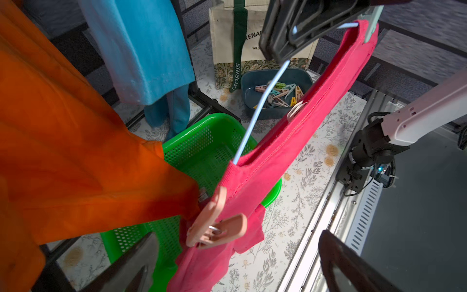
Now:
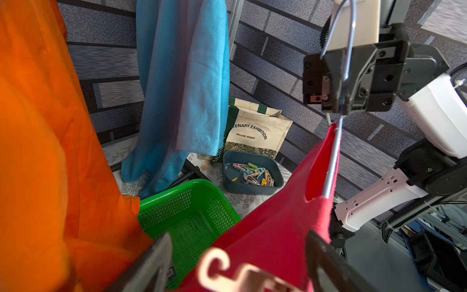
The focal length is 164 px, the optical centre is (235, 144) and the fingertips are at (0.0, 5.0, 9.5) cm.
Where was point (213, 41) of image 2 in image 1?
out of view
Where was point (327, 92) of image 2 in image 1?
out of view
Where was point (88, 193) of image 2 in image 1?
[99, 152]
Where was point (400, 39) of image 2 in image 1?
out of view
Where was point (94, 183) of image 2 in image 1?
[101, 142]
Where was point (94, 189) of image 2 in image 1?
[102, 147]
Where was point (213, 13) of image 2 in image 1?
out of view
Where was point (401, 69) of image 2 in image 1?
out of view
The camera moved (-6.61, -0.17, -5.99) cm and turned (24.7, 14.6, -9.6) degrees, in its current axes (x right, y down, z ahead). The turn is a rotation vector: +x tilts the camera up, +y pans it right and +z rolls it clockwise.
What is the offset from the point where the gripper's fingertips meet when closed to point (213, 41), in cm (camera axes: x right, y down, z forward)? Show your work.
In image 1: out of view, so can't triangulate
Depth by eye ≈ 16.2 cm
Right of the camera ≈ -2.3 cm
Down from the camera ≈ -9.5 cm
Offset = (right, down, depth) - fingertips = (-2.3, -9.5, 16.2) - (0.0, 5.0, 9.5) = (-2.3, -14.5, 6.7) cm
Between the fingers? no
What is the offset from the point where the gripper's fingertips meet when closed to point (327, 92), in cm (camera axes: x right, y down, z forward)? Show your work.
In image 1: out of view, so can't triangulate
Depth by eye ≈ 20.1 cm
Right of the camera ≈ 11.2 cm
Down from the camera ≈ -6.0 cm
Offset = (right, down, depth) - fingertips = (11.2, -6.0, 20.1) - (0.0, 5.0, 9.5) = (11.2, -11.0, 10.6) cm
Between the fingers? no
